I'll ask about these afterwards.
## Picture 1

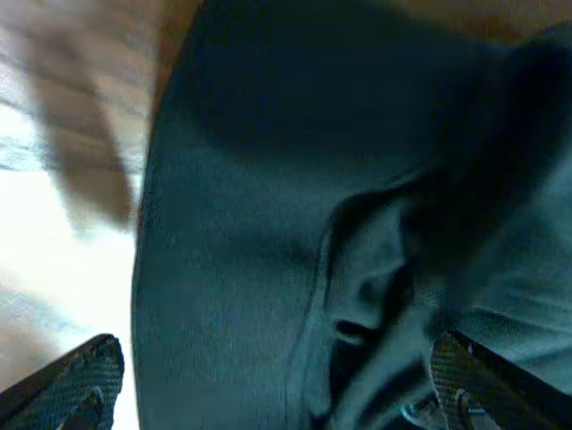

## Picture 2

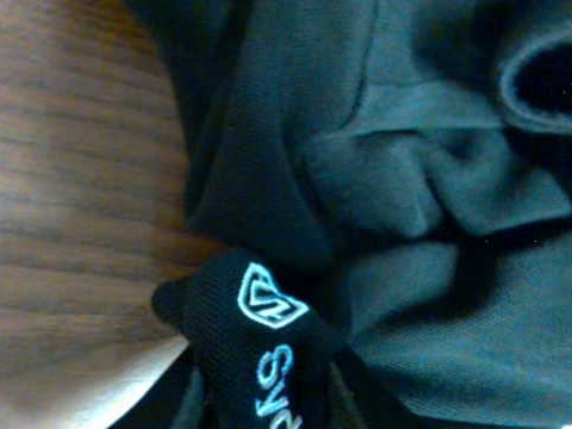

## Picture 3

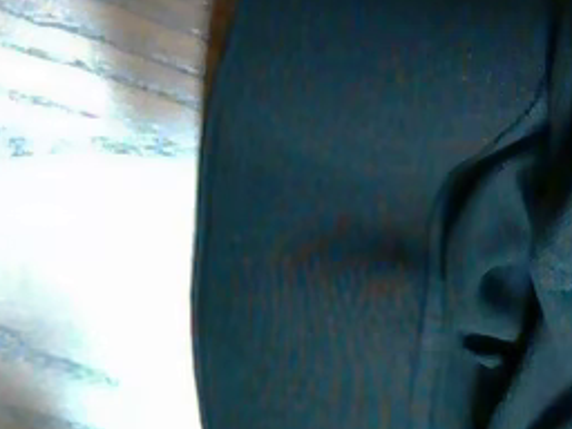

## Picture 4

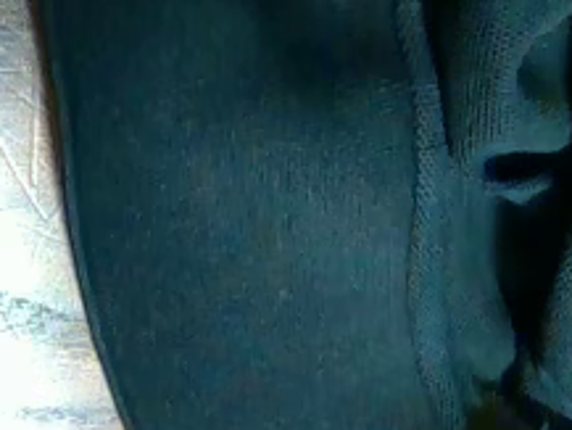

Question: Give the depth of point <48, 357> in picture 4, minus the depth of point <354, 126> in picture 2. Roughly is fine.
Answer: 2 in.

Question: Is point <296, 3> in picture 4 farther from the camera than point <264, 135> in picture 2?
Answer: Yes.

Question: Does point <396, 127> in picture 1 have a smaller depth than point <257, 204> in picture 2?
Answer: No.

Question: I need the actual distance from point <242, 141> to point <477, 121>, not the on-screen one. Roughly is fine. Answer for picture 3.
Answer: 2 in.

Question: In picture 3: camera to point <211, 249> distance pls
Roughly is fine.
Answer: 7 in.

